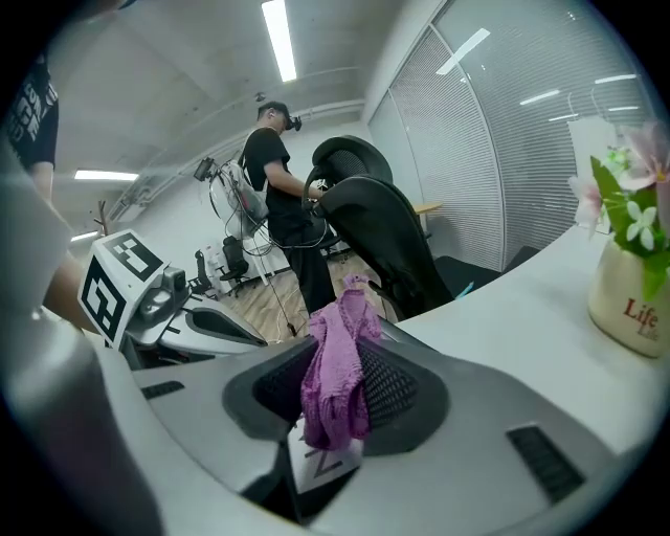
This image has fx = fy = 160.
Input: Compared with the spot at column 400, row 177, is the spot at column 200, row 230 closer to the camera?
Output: no
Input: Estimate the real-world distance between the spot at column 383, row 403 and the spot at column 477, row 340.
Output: My estimate is 0.125 metres.
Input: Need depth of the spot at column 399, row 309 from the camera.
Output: That's 0.506 metres.
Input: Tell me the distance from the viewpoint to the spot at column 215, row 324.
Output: 0.149 metres.
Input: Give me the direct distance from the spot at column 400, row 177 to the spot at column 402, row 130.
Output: About 0.717 metres.
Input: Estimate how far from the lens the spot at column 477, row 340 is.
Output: Roughly 0.121 metres from the viewpoint.
